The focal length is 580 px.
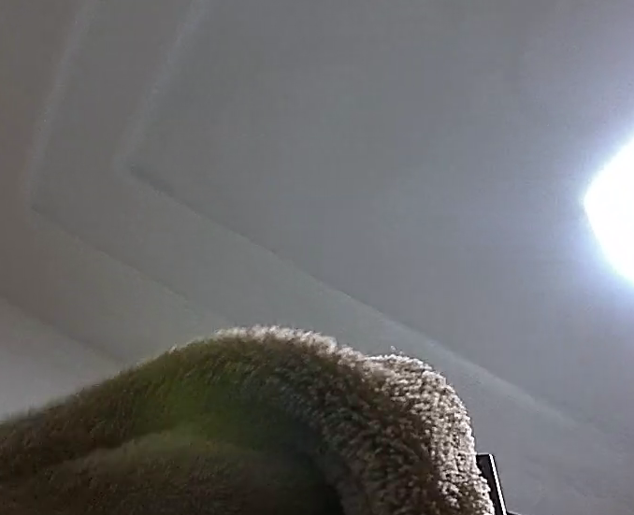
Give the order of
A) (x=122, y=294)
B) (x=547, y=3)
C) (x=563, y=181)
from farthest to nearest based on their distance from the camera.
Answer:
(x=122, y=294) → (x=563, y=181) → (x=547, y=3)

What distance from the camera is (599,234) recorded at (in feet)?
5.999

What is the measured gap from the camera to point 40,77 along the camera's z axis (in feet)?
5.414

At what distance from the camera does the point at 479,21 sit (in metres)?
1.505

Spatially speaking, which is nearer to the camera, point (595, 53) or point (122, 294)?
point (595, 53)

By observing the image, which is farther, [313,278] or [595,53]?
[313,278]

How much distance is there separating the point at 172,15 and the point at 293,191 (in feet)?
2.229

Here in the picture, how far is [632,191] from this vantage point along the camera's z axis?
1727mm

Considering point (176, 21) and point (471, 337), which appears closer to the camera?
point (176, 21)

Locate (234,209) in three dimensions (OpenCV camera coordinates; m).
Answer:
(-0.275, -0.159, 1.900)

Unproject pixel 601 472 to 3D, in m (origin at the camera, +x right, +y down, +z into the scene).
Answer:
(1.390, 1.060, 2.463)

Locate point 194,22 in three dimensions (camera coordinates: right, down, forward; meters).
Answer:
(-0.375, -0.680, 1.561)

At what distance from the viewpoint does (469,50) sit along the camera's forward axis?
1.553 m

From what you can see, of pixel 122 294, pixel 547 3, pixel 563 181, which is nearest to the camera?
pixel 547 3

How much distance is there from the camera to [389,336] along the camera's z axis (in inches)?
83.63

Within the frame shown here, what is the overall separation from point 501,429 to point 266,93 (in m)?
1.691

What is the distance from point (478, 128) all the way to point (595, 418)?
57.84 inches

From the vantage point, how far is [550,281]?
6.377ft

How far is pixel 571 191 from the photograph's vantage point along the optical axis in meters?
1.759

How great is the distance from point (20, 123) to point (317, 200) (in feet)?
3.490

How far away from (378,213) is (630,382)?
1.355 m

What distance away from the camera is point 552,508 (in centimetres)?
259.5

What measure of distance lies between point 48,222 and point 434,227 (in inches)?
54.38
